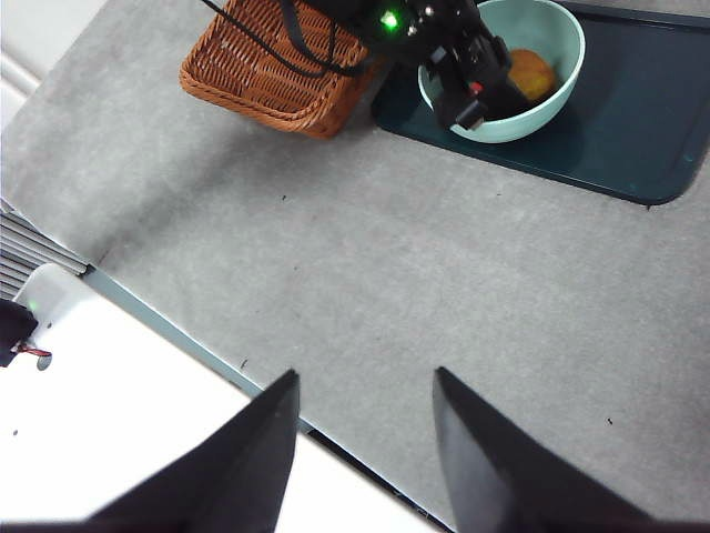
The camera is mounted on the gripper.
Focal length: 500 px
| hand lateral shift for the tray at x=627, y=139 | right: 19 cm |
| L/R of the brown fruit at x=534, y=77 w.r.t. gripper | right |
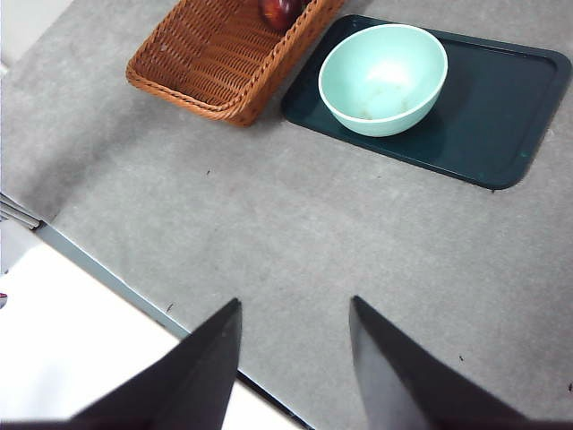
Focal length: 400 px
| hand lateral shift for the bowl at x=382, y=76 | right: 10 cm |
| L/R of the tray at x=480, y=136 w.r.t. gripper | right |
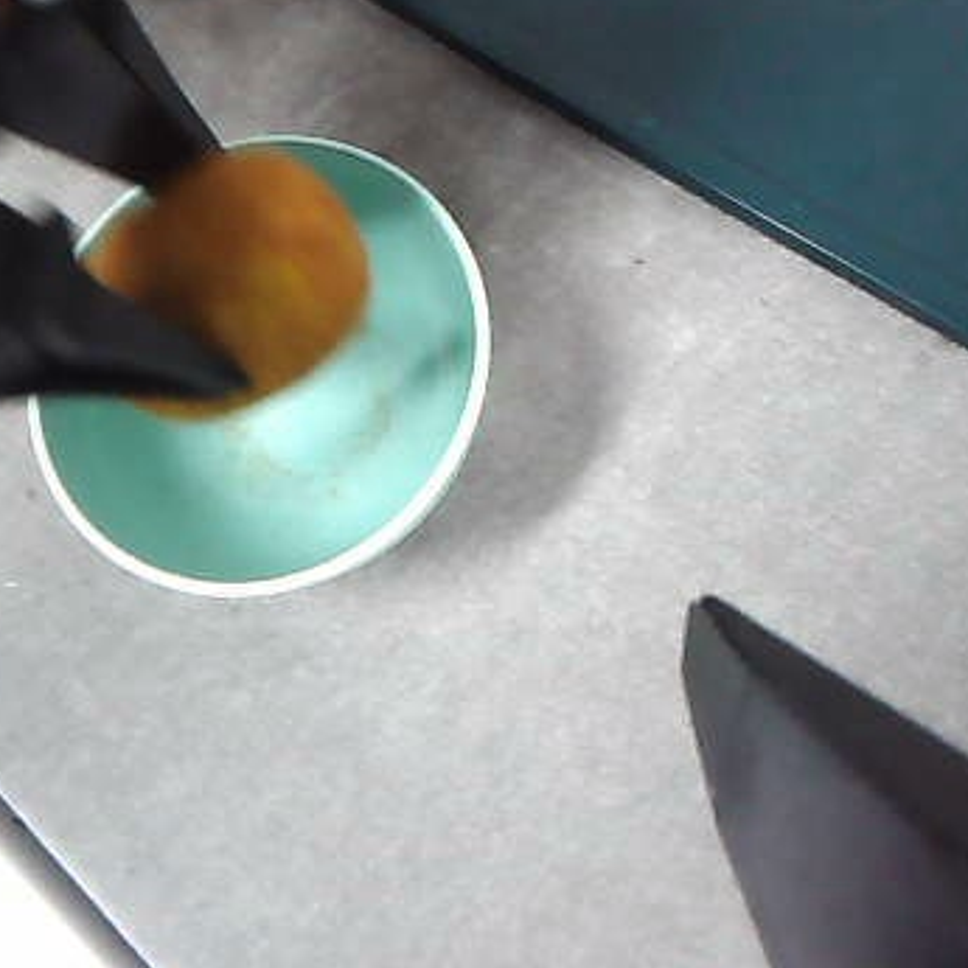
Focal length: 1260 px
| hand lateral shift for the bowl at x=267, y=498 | left: 2 cm |
